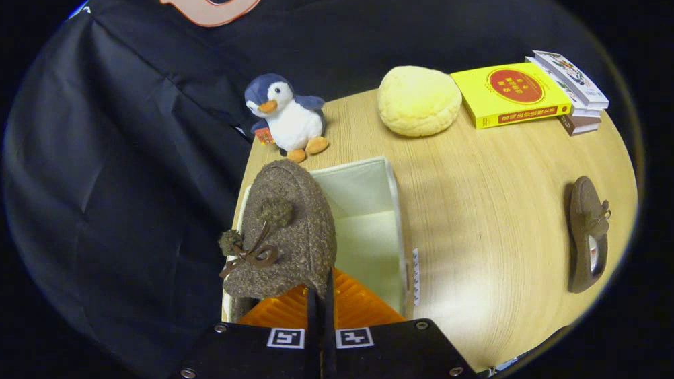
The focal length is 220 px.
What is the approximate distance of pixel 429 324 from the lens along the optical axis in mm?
69

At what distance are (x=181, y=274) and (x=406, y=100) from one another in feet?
2.913

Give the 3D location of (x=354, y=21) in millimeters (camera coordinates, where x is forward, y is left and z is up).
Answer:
(391, -53, 471)

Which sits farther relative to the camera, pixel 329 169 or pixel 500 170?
pixel 500 170

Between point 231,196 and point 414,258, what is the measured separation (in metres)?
0.766

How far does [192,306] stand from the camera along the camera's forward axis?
571mm

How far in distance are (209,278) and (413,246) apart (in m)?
0.760

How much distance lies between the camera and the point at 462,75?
396mm

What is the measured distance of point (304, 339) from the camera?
6.4 cm

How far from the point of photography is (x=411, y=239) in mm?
339

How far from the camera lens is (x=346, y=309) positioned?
9.3 cm

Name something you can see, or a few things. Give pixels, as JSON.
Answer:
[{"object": "shoe", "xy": [282, 233]}, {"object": "storage box", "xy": [392, 213]}]

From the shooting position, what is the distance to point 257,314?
0.284 feet

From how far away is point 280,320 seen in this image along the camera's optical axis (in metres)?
0.084

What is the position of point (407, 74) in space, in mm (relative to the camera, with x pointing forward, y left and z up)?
(350, -138, 247)

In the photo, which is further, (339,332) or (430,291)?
(430,291)

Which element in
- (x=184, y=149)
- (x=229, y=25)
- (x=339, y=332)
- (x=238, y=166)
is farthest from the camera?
(x=238, y=166)

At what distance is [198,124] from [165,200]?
0.350 m
